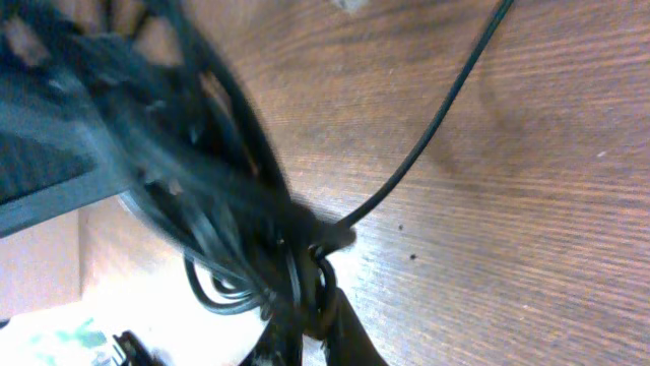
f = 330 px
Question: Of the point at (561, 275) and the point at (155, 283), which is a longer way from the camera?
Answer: Between the point at (561, 275) and the point at (155, 283), the one lying at greater depth is the point at (155, 283).

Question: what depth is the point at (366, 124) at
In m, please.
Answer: From where the picture was taken, the point at (366, 124) is about 0.173 m away.

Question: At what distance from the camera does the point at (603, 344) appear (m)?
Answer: The distance from the camera to the point at (603, 344) is 0.107 m.

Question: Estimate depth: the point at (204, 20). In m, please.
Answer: The camera is separated from the point at (204, 20) by 0.297 m.

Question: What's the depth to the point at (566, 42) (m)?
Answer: The picture puts the point at (566, 42) at a depth of 0.112 m.

